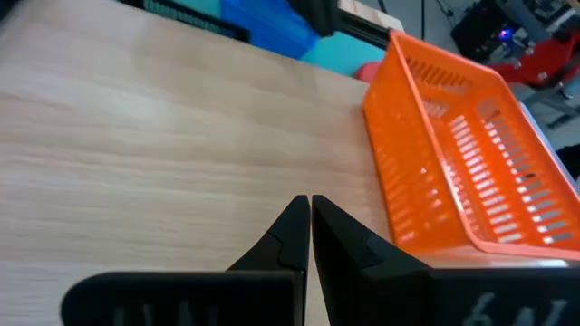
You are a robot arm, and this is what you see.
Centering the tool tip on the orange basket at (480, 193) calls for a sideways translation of 14.1 cm to the right.
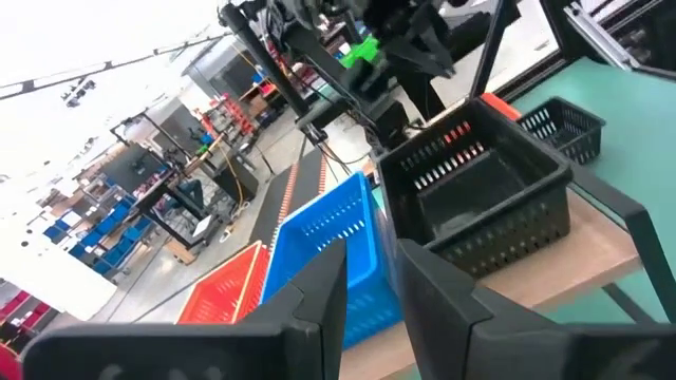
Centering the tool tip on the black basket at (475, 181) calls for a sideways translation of 11.3 cm to the right.
